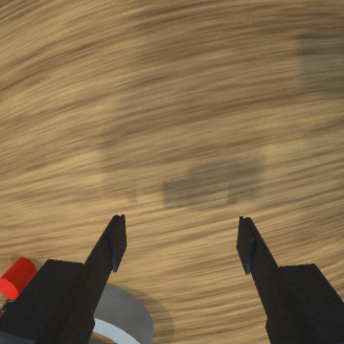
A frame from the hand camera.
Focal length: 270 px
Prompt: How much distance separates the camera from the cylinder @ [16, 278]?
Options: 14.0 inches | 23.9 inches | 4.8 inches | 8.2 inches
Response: 8.2 inches

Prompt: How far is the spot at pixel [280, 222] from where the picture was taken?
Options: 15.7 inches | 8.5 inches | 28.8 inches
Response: 8.5 inches

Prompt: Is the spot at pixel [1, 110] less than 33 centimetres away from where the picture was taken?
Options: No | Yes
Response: Yes

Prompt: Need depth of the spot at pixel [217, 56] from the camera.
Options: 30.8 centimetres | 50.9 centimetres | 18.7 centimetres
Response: 18.7 centimetres

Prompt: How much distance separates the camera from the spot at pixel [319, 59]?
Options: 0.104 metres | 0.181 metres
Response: 0.181 metres

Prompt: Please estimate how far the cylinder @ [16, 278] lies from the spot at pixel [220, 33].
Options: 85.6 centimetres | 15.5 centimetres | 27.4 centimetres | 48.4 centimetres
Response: 27.4 centimetres

